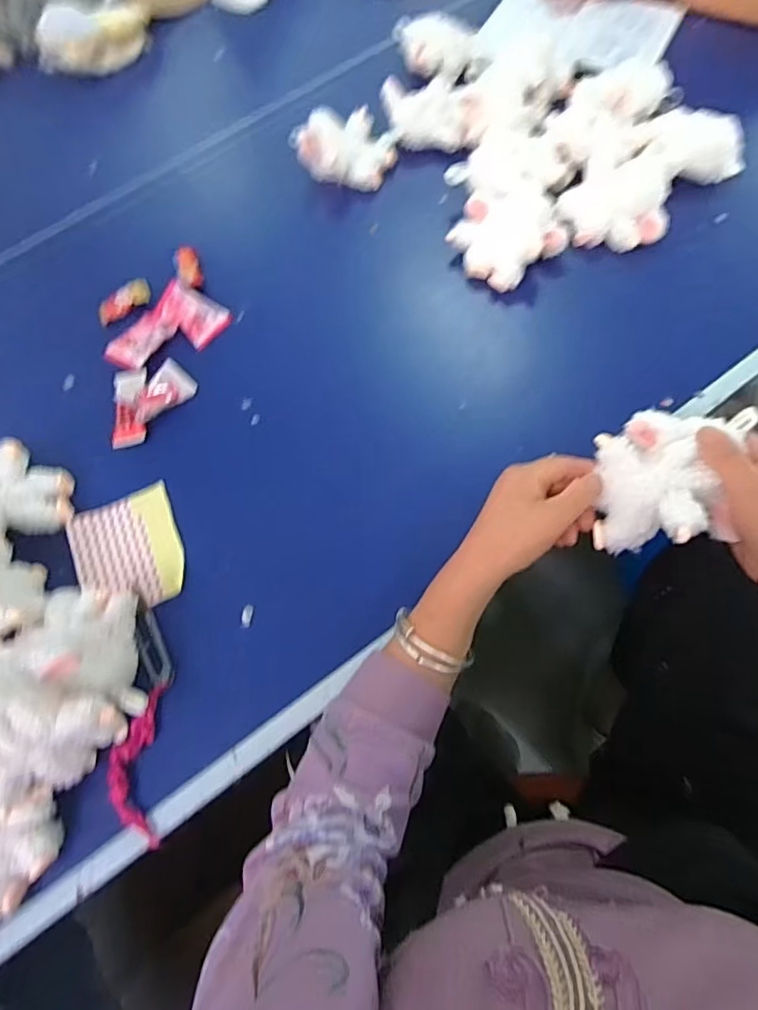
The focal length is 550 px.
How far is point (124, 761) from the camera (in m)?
0.441
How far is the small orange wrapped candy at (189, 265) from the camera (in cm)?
69.3
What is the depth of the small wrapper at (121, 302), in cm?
68.4
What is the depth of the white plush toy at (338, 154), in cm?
72.0
